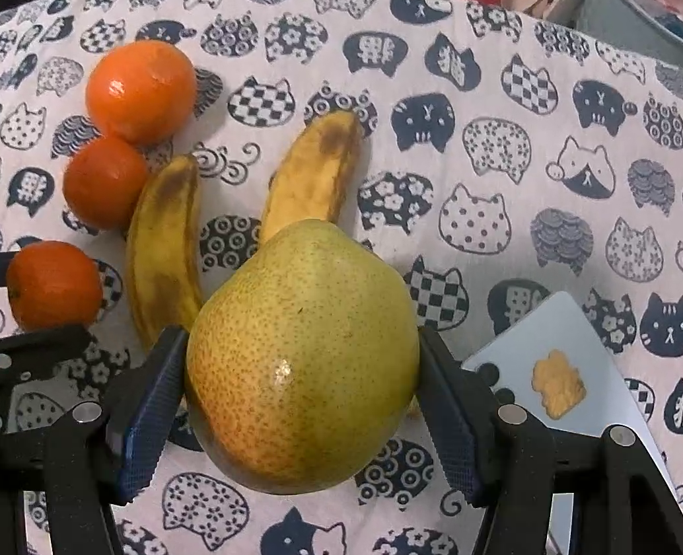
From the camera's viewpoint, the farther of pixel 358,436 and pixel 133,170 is pixel 133,170.
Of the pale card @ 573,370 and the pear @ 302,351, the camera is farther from the pale card.
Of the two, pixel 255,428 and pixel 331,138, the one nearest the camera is pixel 255,428.
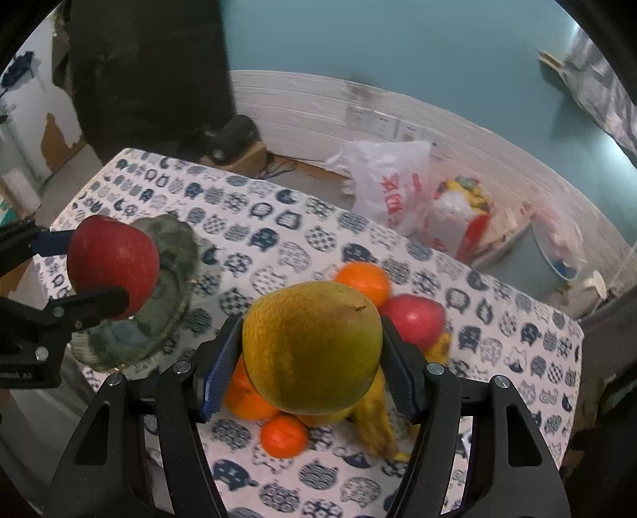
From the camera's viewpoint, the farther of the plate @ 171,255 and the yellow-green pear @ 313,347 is the plate.
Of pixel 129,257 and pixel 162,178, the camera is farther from pixel 162,178.
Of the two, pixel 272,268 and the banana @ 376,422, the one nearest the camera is the banana @ 376,422.
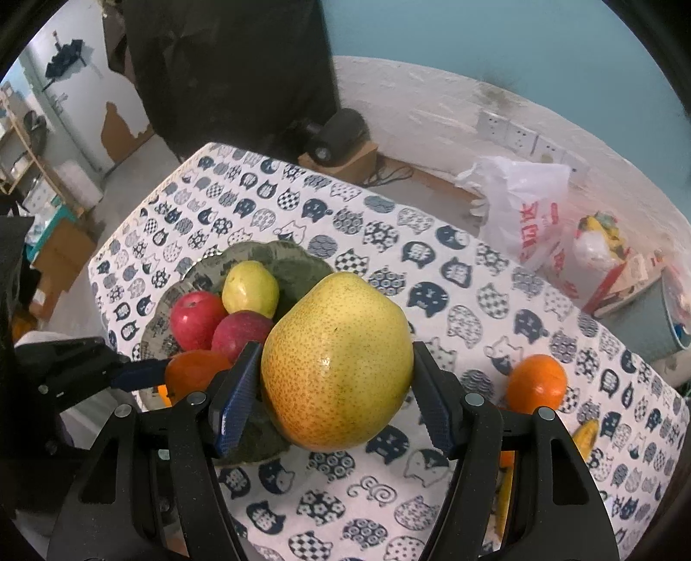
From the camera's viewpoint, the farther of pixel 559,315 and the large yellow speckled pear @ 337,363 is pixel 559,315.
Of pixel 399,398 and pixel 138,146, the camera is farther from pixel 138,146.
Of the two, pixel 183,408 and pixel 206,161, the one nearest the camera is pixel 183,408.
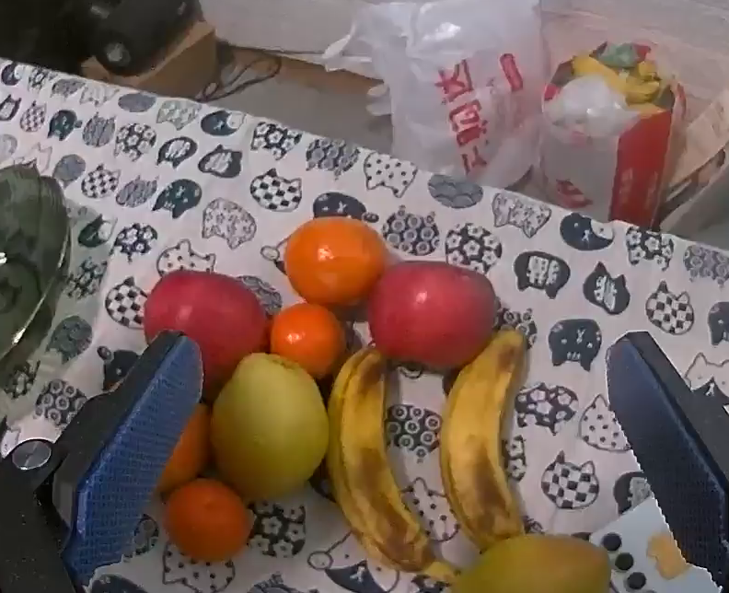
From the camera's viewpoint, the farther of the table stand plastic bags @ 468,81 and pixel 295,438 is the table stand plastic bags @ 468,81.
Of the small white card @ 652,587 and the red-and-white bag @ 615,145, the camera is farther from the red-and-white bag.
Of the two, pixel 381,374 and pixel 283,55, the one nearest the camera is pixel 381,374.
